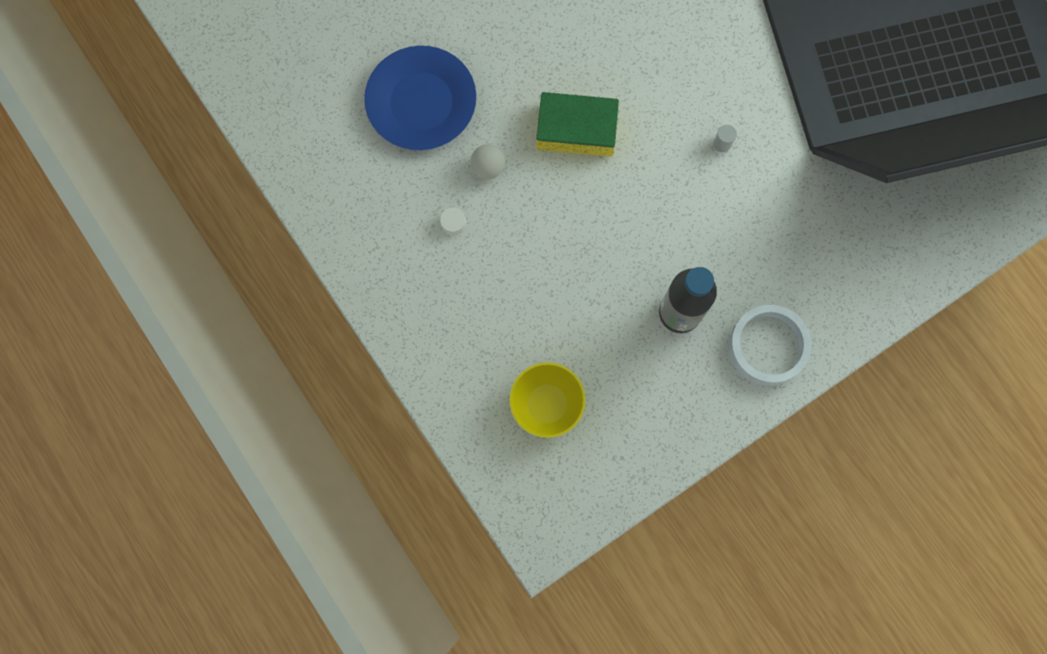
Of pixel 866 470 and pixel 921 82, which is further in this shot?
pixel 866 470

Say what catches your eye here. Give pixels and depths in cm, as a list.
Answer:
- cap (453, 221): 133.0 cm
- plate (420, 97): 137.8 cm

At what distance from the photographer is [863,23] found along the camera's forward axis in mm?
1388

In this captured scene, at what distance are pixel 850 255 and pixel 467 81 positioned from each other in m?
0.522

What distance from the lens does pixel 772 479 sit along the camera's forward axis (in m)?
2.105

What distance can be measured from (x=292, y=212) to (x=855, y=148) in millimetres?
689

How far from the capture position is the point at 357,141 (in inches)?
53.96

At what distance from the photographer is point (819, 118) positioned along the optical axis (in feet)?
4.466

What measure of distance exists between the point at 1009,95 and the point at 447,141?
70.8 centimetres

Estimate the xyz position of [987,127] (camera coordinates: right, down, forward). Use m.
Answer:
(0.537, -0.232, 1.260)

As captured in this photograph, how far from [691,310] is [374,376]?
3.498 ft

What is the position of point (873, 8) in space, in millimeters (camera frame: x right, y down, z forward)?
(447, -407, 1392)

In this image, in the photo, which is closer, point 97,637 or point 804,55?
point 804,55

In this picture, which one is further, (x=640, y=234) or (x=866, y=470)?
(x=866, y=470)

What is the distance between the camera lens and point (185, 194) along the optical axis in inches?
87.80

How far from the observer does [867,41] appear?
1381 millimetres

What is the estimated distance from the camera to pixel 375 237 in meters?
1.345

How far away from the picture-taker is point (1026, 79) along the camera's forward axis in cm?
137.1
